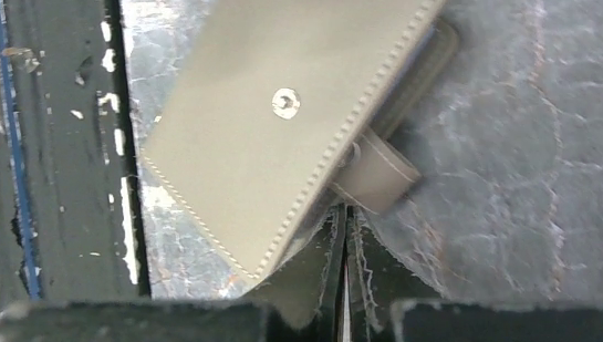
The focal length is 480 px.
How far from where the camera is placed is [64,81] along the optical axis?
218 millimetres

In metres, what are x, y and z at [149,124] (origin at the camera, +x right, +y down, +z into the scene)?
(-0.061, -0.019, 0.202)

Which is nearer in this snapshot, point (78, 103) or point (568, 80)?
point (568, 80)

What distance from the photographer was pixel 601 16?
0.425 ft

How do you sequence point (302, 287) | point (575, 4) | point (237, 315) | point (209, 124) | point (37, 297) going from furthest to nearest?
point (37, 297) > point (209, 124) > point (575, 4) > point (302, 287) > point (237, 315)

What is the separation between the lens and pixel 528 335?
31 millimetres

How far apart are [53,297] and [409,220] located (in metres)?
0.175

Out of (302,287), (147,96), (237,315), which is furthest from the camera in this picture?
(147,96)

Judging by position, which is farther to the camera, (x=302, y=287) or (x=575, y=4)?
(x=575, y=4)

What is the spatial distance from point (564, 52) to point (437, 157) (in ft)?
0.164

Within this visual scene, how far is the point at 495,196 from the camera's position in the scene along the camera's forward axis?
0.149 meters

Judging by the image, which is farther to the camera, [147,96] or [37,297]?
[37,297]

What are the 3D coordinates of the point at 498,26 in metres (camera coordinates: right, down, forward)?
(0.061, -0.045, 0.142)

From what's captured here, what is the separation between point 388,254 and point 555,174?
0.074 meters

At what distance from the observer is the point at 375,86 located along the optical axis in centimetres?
12.8

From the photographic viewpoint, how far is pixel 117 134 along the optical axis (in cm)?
21.0

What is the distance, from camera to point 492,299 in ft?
0.503

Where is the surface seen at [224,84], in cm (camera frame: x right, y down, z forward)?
(-2.4, -2.8, 15.7)

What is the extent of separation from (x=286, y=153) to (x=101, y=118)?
0.108 metres

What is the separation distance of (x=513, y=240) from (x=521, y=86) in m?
0.049

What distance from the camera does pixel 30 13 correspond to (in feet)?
0.727

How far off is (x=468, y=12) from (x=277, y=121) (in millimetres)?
69

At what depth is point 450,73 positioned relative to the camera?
15.0 cm
